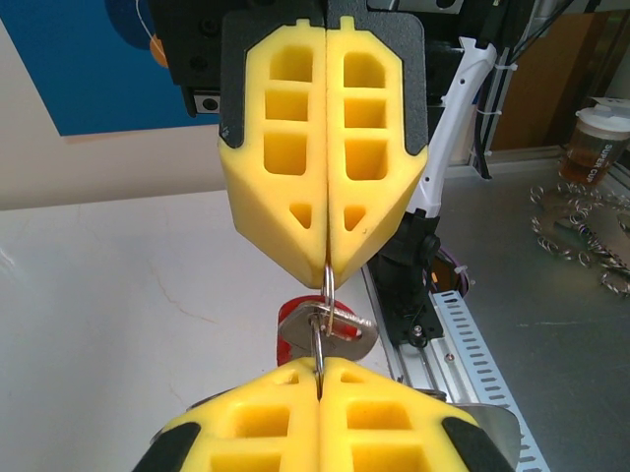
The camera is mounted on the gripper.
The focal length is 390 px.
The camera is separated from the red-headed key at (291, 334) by 0.113 meters.
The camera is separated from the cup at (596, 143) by 0.678 meters.
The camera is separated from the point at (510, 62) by 0.661 meters.
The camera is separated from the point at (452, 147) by 0.430 meters.
